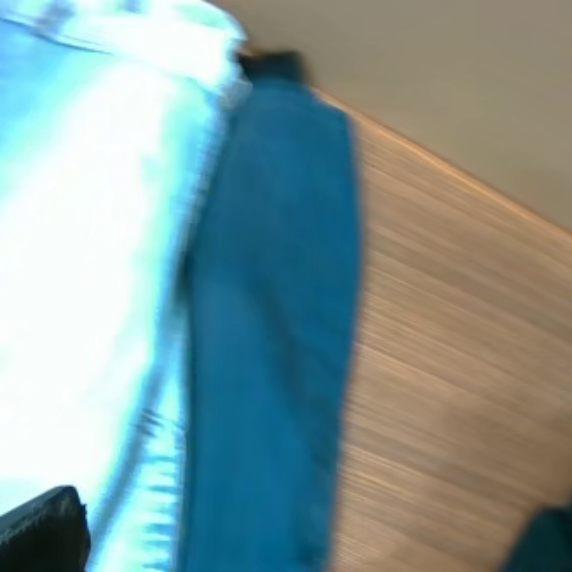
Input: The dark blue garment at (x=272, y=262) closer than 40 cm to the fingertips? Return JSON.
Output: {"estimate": true}
